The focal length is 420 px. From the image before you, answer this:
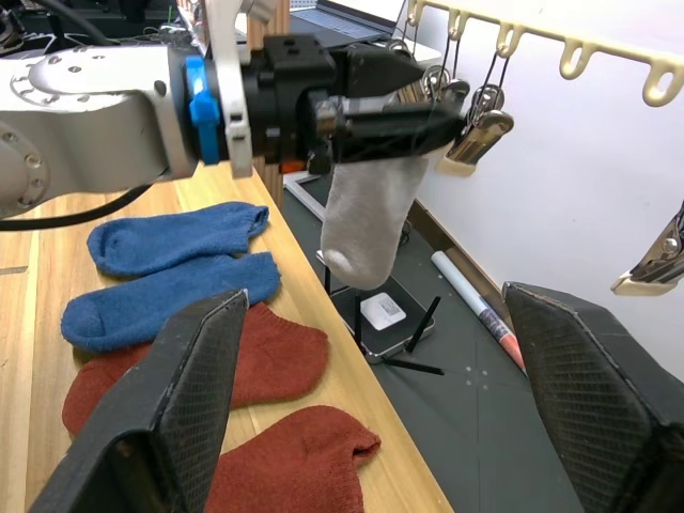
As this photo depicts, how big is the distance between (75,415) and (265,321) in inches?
5.75

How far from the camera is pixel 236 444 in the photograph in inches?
11.19

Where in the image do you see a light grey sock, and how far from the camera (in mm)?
(369, 214), 272 mm

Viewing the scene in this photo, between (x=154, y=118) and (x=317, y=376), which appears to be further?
(x=317, y=376)

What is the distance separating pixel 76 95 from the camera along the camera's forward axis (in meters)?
0.169

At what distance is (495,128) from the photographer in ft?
0.677

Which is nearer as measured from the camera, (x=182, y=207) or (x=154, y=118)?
(x=154, y=118)

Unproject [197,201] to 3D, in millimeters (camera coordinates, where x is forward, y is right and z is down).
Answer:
(488, -175, -61)

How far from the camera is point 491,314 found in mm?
1181

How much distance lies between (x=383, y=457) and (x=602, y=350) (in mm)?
253

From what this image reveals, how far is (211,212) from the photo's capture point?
0.465 meters

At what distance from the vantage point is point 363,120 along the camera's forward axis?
196 millimetres

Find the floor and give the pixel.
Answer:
(454,395)

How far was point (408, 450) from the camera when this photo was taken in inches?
11.60

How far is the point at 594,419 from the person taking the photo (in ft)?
0.226

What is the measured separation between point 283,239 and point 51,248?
22.8cm

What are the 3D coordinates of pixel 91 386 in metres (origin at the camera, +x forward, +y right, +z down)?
(0.284, -0.176, 0.091)

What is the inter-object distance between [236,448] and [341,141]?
0.690 ft

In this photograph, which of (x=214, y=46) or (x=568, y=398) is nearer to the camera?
(x=568, y=398)
